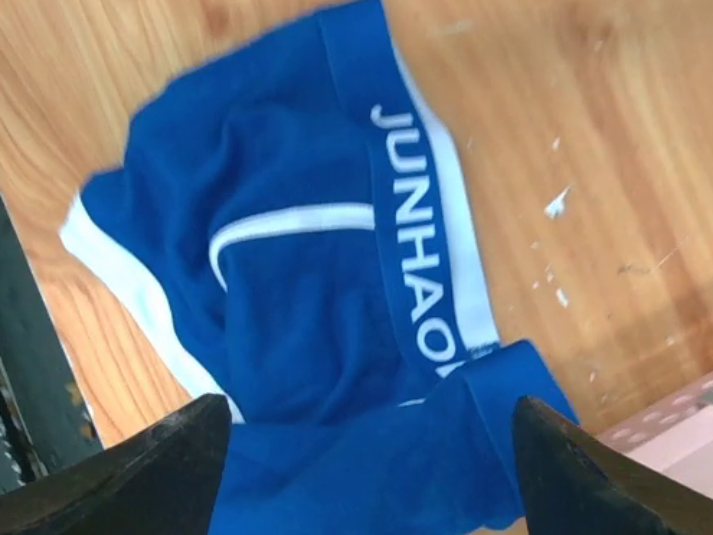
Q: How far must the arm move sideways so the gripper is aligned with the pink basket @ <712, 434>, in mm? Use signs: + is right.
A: +107
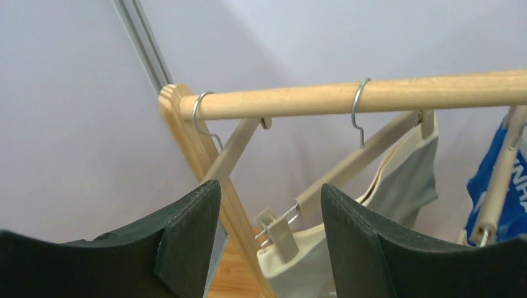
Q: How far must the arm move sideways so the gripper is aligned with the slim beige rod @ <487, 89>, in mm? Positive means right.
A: +168
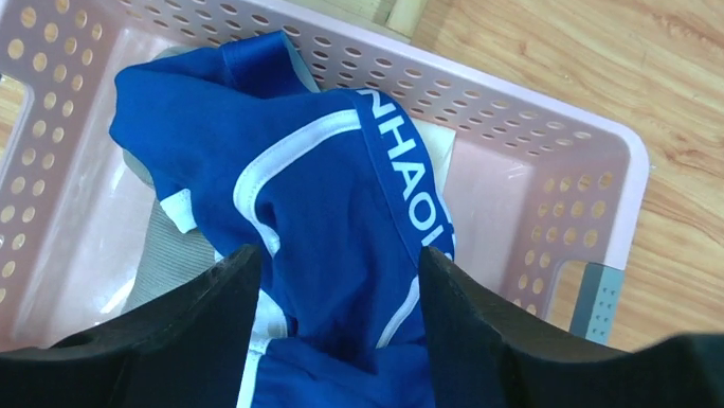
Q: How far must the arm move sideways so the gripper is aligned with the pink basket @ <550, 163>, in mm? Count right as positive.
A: +121
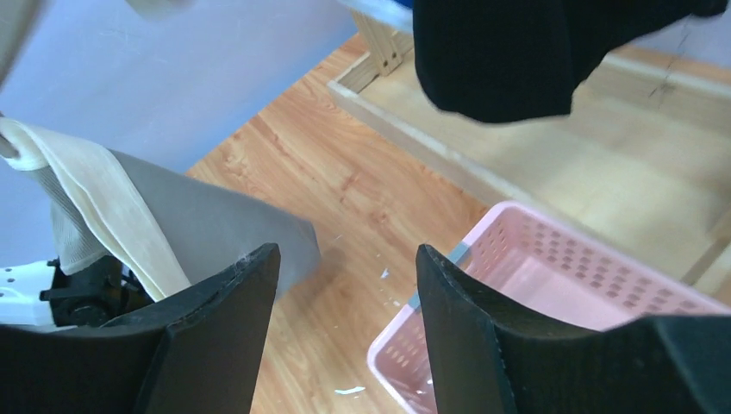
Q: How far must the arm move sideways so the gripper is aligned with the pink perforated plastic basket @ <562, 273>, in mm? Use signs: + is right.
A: +212
